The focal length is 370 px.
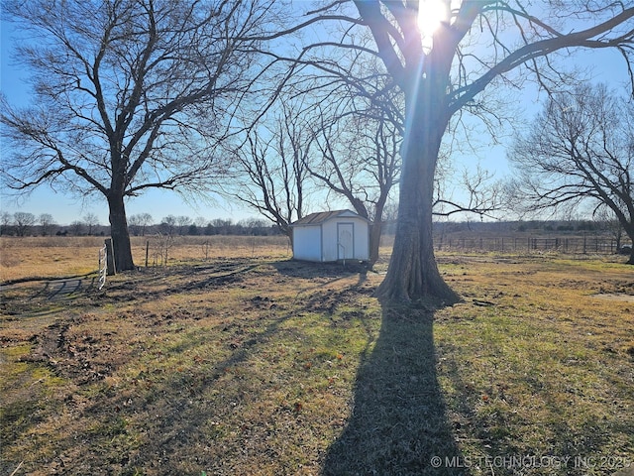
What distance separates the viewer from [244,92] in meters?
5.87

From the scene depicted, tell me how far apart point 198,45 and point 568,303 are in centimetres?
868

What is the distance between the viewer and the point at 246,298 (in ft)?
29.9

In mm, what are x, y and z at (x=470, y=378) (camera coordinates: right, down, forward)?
(1614, 1478, 3869)

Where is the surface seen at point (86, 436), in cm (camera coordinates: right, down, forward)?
(-178, 154, 284)

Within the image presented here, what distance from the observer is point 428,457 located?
2.56 meters

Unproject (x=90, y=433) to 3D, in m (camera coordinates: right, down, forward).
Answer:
(-1.78, 1.54, 2.89)

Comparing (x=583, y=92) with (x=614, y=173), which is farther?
(x=614, y=173)

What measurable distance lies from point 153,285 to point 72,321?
5248mm

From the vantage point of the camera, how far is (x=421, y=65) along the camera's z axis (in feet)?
26.5

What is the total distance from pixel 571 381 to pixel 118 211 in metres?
16.1

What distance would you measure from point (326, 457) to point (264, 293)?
7.71m

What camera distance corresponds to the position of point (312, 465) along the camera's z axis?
249 centimetres

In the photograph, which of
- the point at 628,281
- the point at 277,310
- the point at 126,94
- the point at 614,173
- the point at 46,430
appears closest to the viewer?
the point at 46,430

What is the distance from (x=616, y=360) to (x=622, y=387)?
96 centimetres

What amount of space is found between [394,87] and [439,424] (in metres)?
7.89

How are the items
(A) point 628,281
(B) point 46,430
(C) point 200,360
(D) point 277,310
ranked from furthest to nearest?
(A) point 628,281, (D) point 277,310, (C) point 200,360, (B) point 46,430

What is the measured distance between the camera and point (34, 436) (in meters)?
2.83

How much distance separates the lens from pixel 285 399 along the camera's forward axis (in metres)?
3.46

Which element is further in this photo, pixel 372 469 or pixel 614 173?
pixel 614 173

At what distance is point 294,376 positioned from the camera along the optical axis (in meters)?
4.01

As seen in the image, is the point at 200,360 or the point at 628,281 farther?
the point at 628,281

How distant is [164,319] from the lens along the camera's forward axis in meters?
6.83
